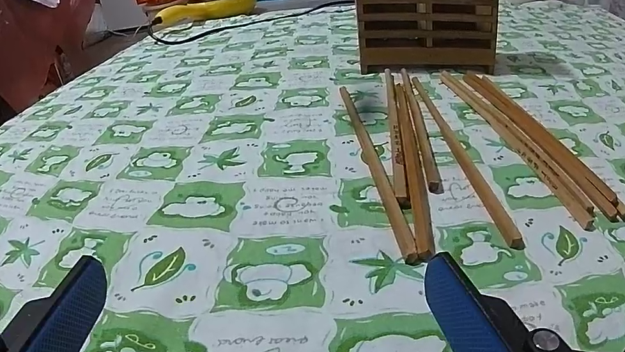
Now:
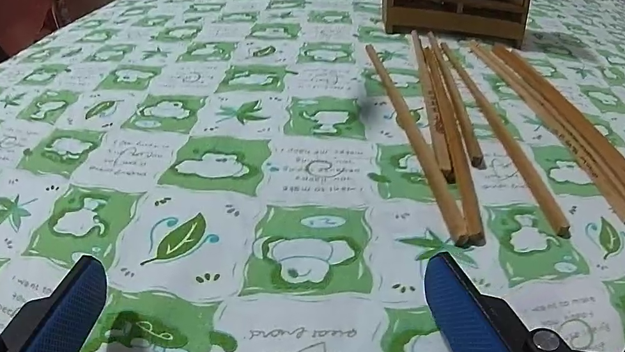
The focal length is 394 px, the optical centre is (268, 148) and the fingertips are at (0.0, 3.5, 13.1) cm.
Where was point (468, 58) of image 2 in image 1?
[438, 90]
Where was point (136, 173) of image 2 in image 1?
[129, 216]
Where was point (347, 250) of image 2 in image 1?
[305, 272]
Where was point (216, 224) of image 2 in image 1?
[194, 255]
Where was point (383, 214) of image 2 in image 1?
[339, 240]
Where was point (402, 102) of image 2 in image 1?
[368, 139]
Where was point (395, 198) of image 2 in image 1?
[353, 225]
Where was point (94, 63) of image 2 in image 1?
[93, 119]
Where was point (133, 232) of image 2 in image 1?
[125, 265]
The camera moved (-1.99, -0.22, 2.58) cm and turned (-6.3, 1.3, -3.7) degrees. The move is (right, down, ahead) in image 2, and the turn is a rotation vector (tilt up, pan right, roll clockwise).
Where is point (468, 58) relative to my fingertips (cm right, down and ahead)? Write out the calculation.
Same point in image 1: (438, 90)
Lens distortion: too large to triangulate
Depth by eye ≈ 28.7 cm
Right of the camera ≈ 16.4 cm
Down from the camera ≈ -7.4 cm
From the fingertips = (right, down, depth) - fingertips = (16.4, -7.4, 28.7) - (0.0, 3.5, 13.1) = (16.4, -10.9, 15.6) cm
Between the fingers? no
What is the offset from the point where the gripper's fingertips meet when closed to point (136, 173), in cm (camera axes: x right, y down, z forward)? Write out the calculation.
Same point in image 1: (129, 216)
Lens distortion: too large to triangulate
Depth by eye ≈ 17.7 cm
Right of the camera ≈ -6.2 cm
Down from the camera ≈ 1.2 cm
From the fingertips = (right, down, depth) - fingertips = (-6.2, 1.2, 17.7) - (0.0, 3.5, 13.1) = (-6.2, -2.3, 4.6) cm
Between the fingers? no
